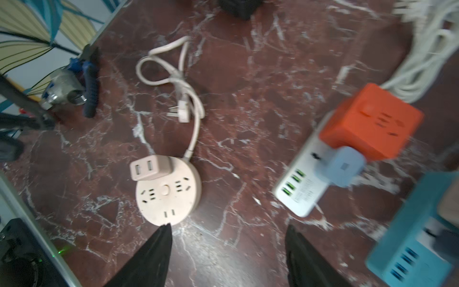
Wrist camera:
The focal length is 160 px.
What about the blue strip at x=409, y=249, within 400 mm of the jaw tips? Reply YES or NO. YES.
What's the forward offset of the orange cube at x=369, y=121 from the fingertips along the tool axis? About 100 mm.
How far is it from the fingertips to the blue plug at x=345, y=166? About 163 mm.
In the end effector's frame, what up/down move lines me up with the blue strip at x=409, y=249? Down by 112 mm.
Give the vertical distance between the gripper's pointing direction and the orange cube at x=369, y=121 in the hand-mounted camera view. Up by 29 mm.
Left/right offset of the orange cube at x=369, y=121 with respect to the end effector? Right by 152 mm.
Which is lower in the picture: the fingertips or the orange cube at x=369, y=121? The fingertips.
